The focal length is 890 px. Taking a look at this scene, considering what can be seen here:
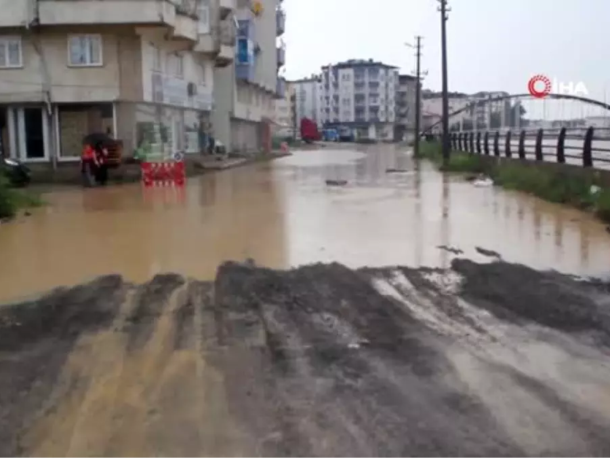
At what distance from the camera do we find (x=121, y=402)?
18.0 feet

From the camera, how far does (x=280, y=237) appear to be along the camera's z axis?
13.6 metres

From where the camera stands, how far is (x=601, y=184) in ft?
58.2

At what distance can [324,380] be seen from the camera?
5843mm

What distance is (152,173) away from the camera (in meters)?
28.5

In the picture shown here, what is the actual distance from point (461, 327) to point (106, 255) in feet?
20.5

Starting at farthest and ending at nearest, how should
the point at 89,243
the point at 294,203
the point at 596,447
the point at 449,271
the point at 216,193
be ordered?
1. the point at 216,193
2. the point at 294,203
3. the point at 89,243
4. the point at 449,271
5. the point at 596,447

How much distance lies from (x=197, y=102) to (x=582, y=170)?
26330mm

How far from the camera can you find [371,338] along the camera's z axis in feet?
22.8

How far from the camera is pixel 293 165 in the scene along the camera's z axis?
4469 cm

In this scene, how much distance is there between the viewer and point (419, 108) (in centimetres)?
6782

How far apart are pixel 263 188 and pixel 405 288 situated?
16.8 m

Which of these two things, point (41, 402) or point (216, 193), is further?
point (216, 193)

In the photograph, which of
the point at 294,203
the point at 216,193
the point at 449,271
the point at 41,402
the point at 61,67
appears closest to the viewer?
the point at 41,402

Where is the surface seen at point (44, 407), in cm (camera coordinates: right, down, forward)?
(-161, 110, 541)

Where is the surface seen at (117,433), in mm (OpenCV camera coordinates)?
(-1054, 1147, 4944)

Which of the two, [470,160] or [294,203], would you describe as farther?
[470,160]

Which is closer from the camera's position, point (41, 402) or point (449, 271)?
point (41, 402)

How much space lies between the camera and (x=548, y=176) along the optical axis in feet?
68.9

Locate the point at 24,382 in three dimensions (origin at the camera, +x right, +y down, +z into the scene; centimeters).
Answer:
(-191, 104, 597)

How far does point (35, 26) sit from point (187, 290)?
82.4ft

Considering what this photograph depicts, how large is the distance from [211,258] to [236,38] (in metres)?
46.4

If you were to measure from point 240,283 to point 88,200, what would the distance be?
543 inches
